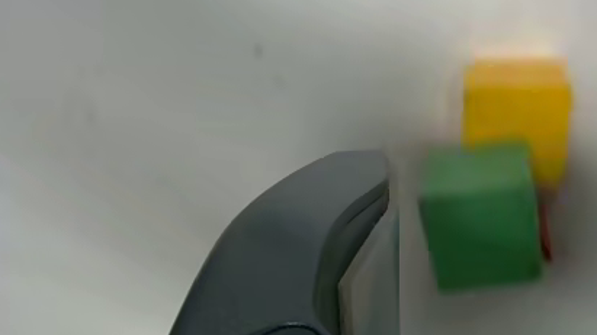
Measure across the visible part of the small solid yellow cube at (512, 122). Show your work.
True size ≈ 4.3 cm
Edge pixels: (462, 121), (568, 125)
Size in pixels = √((568 − 462)² + (125 − 121)²) = 106 px
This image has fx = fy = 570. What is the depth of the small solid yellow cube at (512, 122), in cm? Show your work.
Depth = focal length × true size ÷ size in pixels = 570 × 4.3 ÷ 106 = 23.1 cm
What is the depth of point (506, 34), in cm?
23.8
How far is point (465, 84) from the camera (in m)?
0.23
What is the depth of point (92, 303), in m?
0.35
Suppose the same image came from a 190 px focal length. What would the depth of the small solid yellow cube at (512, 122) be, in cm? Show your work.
Depth = focal length × true size ÷ size in pixels = 190 × 4.3 ÷ 106 = 7.7 cm
